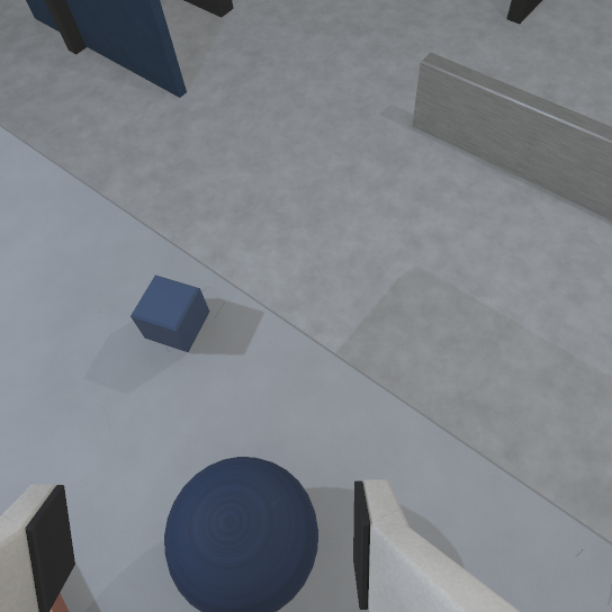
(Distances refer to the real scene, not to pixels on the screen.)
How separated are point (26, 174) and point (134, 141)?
142.2 cm

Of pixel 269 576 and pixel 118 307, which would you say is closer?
pixel 269 576

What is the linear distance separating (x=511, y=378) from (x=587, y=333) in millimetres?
223

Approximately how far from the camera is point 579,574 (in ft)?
0.85

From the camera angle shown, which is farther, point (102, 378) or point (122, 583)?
point (102, 378)

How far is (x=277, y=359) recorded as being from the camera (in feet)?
1.07

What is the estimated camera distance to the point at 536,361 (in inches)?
50.56

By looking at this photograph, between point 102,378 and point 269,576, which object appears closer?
point 269,576

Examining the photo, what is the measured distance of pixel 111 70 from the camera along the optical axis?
1925mm

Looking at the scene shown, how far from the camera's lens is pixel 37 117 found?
5.985 feet

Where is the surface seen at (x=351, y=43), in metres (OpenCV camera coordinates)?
(0.155, -0.893, 1.918)

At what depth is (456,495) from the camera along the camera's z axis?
28.2 centimetres

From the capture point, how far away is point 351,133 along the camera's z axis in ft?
5.57

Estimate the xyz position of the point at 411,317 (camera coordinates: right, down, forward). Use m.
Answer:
(0.255, 0.029, 1.363)

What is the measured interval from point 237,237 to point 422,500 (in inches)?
50.92

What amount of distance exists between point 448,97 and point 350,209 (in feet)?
1.31

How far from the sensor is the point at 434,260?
1.44 meters
